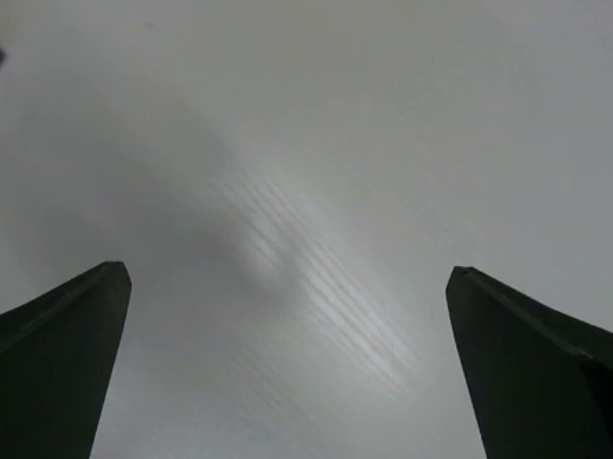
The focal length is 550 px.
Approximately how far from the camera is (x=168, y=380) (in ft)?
1.09

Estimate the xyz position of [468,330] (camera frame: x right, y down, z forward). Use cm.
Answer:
(4.0, 2.5, 13.6)

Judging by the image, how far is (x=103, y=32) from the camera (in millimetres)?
329

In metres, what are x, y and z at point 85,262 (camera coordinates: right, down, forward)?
(-0.134, 0.020, 0.327)

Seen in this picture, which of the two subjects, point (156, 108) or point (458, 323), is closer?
point (458, 323)

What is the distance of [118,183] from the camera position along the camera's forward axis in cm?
33.0

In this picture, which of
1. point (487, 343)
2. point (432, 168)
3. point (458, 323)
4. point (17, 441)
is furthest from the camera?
point (432, 168)

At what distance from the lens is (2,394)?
0.09m

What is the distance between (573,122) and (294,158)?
0.640 feet

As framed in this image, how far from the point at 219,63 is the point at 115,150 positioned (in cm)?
8.5

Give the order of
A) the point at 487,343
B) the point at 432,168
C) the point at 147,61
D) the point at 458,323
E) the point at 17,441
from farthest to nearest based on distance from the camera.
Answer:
the point at 432,168 > the point at 147,61 > the point at 458,323 > the point at 487,343 > the point at 17,441

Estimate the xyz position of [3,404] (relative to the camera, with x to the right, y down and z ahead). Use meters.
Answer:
(-0.049, 0.028, 0.088)

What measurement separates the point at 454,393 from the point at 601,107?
220 mm

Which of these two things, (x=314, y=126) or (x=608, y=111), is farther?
(x=608, y=111)

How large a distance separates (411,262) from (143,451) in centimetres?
20.2

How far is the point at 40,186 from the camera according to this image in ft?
1.06

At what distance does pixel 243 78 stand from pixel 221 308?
0.476 feet

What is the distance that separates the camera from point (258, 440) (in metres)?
0.34

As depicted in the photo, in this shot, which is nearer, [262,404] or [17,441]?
[17,441]

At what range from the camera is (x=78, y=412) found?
119 mm

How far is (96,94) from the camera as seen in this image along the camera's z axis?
32.8cm

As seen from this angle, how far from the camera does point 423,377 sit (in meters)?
0.36

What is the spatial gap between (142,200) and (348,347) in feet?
0.52
